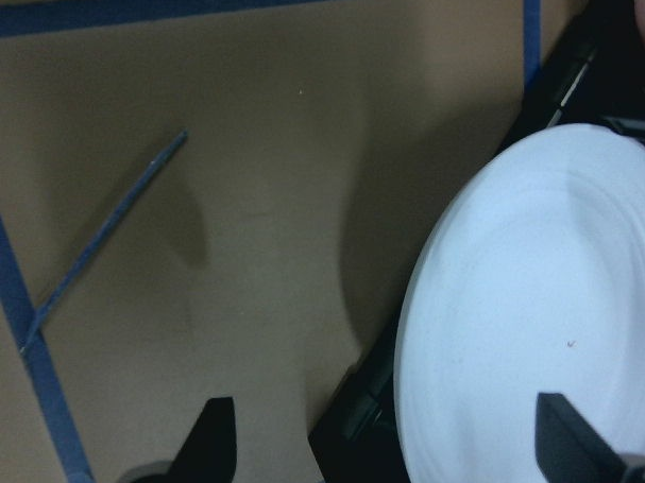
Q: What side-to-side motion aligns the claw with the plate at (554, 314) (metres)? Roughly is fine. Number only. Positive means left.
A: -0.09
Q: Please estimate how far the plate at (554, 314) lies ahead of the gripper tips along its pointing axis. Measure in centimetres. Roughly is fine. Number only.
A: 8
